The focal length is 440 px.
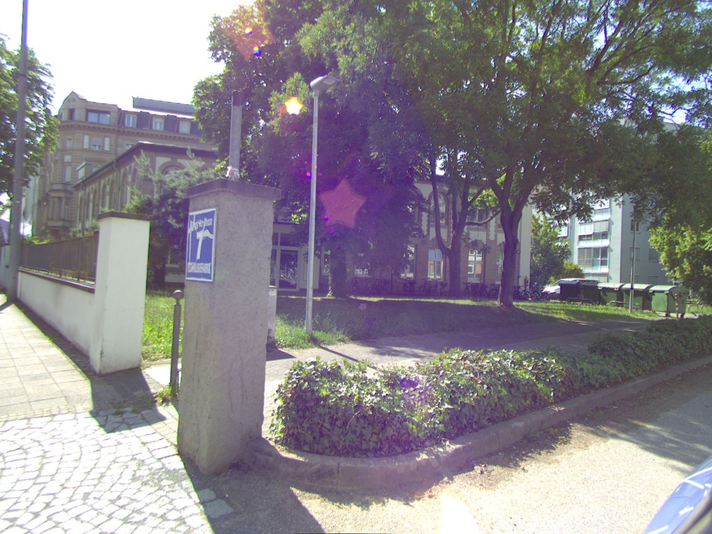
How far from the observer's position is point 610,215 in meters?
52.6

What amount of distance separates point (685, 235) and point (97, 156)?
5845 centimetres

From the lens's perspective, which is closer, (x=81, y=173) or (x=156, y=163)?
(x=156, y=163)

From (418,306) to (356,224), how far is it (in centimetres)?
378

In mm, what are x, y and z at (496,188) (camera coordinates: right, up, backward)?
(5077, 2709, -16057)

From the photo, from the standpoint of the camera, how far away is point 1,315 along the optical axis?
10.6 m

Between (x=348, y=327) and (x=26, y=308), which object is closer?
(x=348, y=327)

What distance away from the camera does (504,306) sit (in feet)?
51.9

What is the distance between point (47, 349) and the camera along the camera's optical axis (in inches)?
259

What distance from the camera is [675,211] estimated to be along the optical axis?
10.9 m

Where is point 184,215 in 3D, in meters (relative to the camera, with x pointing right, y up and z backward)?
(-7.21, 2.07, -18.33)

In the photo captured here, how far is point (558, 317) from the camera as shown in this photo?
1407 centimetres

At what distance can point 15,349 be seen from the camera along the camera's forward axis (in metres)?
6.53

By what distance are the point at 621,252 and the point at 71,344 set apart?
184 ft

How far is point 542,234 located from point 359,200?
36.4 m

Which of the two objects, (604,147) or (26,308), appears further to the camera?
(26,308)

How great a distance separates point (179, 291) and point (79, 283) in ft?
43.1

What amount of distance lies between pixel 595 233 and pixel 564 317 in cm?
4585

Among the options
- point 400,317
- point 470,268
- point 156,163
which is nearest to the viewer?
point 400,317

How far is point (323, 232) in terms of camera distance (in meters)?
14.0

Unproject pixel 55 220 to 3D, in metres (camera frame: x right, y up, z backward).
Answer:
(-32.53, 4.90, -46.89)

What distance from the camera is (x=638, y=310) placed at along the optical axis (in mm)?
19153

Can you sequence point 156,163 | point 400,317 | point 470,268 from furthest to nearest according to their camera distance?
1. point 470,268
2. point 156,163
3. point 400,317
